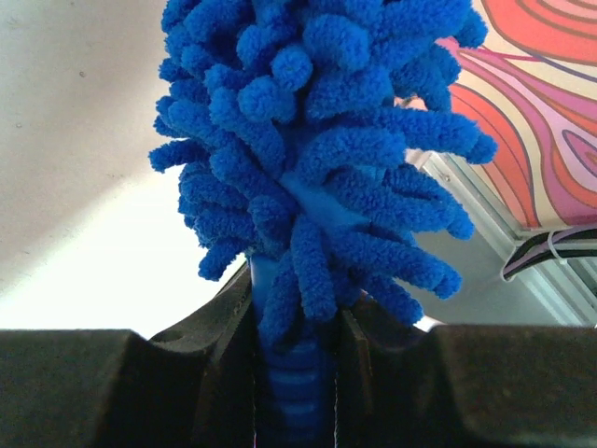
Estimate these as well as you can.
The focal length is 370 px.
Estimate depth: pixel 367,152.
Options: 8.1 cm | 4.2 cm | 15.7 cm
8.1 cm

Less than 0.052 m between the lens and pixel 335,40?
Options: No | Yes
No

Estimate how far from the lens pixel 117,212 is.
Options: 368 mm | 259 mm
368 mm

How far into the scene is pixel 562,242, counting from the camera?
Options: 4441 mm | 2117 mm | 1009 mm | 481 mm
481 mm

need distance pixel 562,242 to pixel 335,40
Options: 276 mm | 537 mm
537 mm

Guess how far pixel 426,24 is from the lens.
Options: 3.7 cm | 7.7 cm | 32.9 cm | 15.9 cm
7.7 cm

